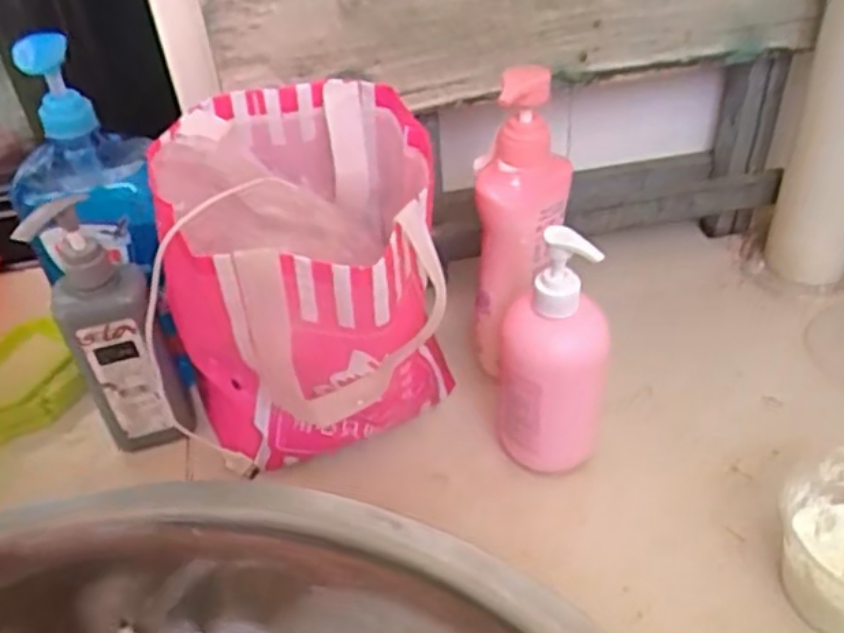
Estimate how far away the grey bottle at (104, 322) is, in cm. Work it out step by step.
Edge pixels: (50, 201), (170, 442)
True size ≈ 20.4 cm
Size in pixels = √((170 - 50)² + (442 - 201)²) = 269 px
Focal length ≈ 790 px
Depth = focal length × true size / size in pixels = 790 × 20.4 / 269 = 59.9 cm
